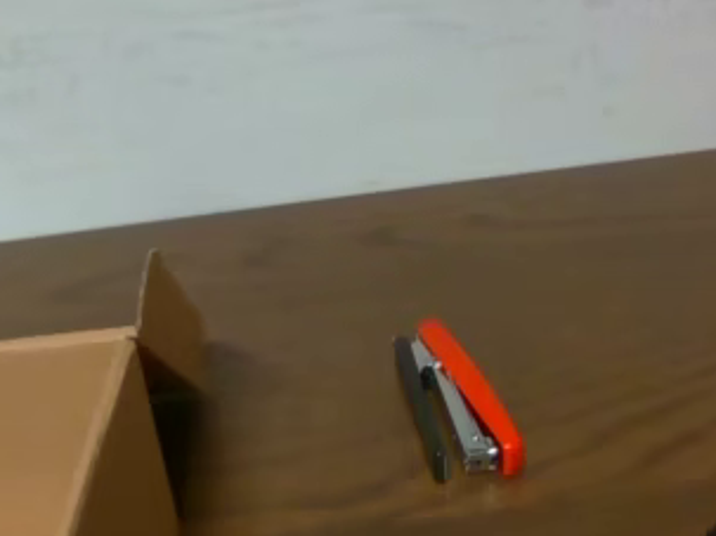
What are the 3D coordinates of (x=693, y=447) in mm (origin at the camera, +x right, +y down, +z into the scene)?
(151, 82, 356)

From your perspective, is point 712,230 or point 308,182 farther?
point 308,182

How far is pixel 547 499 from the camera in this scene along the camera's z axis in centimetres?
33.2

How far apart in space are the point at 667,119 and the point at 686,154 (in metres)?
0.039

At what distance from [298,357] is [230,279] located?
0.112m

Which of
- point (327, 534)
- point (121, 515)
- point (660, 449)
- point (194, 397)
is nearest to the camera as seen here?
point (121, 515)

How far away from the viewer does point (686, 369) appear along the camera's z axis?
40.8cm

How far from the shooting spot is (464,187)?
632 mm

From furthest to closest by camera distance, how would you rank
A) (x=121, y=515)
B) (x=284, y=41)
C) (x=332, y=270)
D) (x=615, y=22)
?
(x=615, y=22)
(x=284, y=41)
(x=332, y=270)
(x=121, y=515)

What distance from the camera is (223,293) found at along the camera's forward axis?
0.507 meters

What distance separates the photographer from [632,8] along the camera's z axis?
59.9cm

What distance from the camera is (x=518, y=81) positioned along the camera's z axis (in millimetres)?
610

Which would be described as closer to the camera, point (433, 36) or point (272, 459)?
point (272, 459)

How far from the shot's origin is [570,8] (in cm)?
59.1

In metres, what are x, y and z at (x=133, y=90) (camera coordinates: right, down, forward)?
(-0.167, -0.131, 0.560)

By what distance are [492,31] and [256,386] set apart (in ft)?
1.100

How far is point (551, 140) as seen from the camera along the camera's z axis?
2.087 feet

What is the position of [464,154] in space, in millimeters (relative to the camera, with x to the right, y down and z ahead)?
(84, -91, 630)

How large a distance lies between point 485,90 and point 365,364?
0.916ft

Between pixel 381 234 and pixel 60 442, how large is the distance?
31.4 centimetres

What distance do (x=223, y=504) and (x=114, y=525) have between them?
0.106m

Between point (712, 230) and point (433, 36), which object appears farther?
point (433, 36)

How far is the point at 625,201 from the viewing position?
0.590 m
